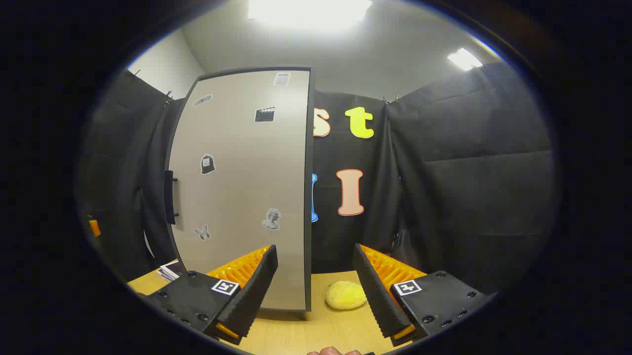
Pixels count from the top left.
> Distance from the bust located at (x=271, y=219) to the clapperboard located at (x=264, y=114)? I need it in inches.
They're about 10.6 in apart.
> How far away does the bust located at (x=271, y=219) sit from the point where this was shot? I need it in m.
Roughly 0.315 m from the viewpoint.
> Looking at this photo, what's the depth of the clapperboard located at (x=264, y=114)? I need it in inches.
The clapperboard located at (x=264, y=114) sits about 12.6 in away.
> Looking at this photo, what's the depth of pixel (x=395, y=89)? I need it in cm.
102.3 cm or so.
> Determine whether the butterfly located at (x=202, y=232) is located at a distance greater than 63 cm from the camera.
No.
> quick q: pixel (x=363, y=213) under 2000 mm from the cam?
Yes.
